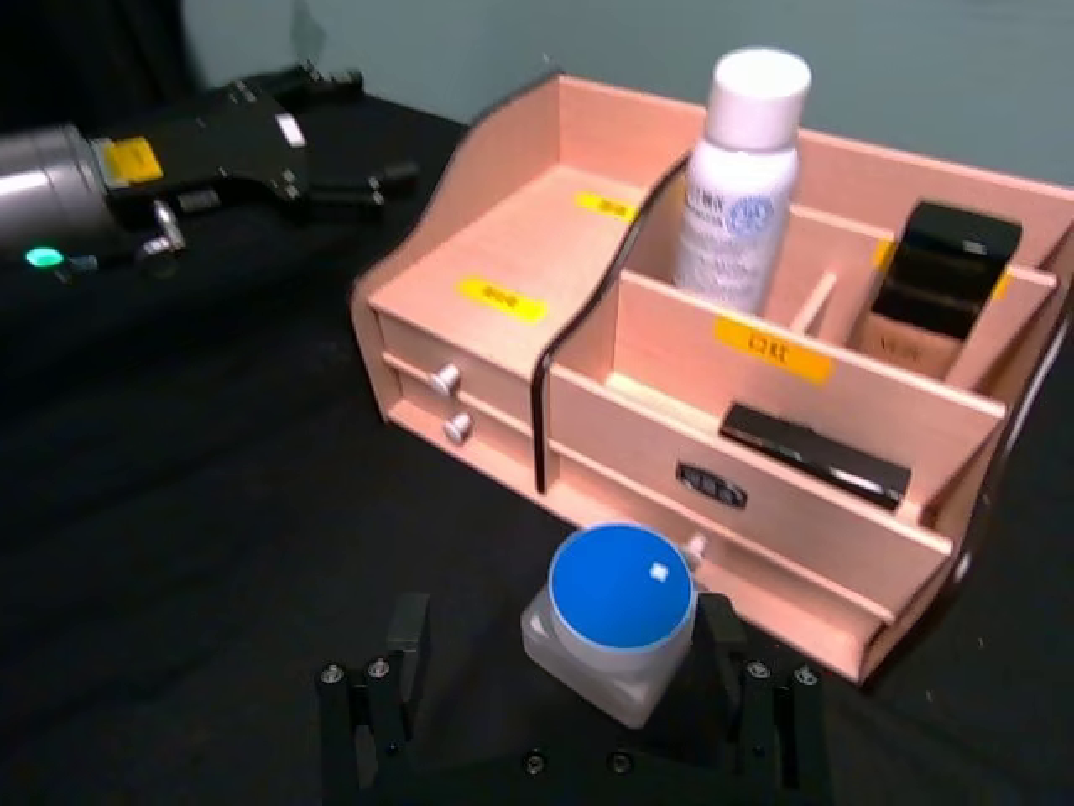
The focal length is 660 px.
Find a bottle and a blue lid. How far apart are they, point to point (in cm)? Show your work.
Bottle: at (744, 163), depth ≈ 25.0 cm
Blue lid: at (621, 586), depth ≈ 24.6 cm
Difference in the image plane ≈ 16.6 cm
Depth difference = 25.0 - 24.6 = 0.4 cm
Distance = √(difference in the image plane² + depth difference²) = √(16.6² + 0.4²) = 16.6 cm
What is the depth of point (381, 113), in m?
0.693
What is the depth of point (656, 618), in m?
0.237
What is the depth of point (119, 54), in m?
0.798
